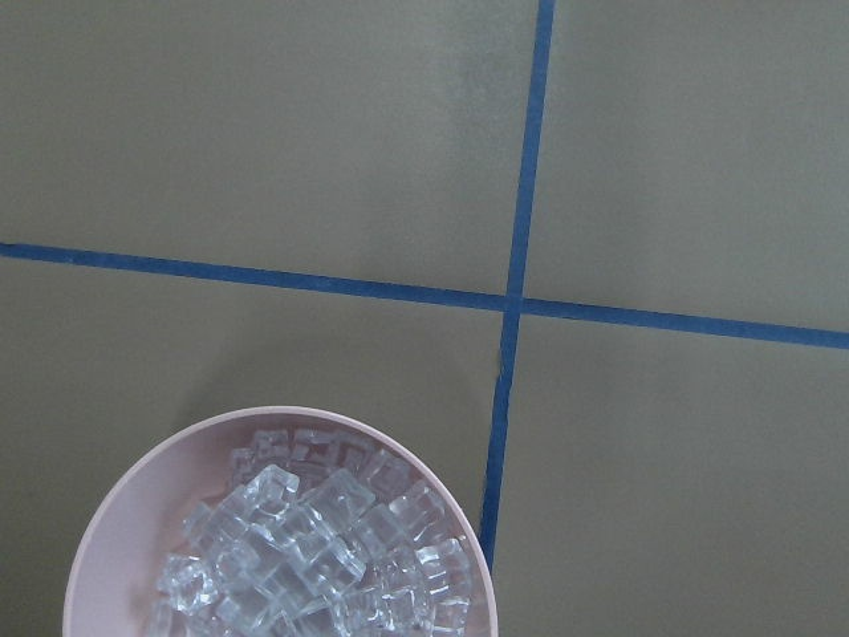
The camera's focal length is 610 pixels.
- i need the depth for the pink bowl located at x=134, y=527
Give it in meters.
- I'd estimate 0.315 m.
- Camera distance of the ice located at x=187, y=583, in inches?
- Around 12.6 in.
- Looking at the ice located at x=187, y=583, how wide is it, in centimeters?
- 2.5 cm or so.
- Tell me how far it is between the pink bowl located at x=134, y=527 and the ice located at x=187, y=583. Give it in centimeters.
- The distance is about 4.0 cm.
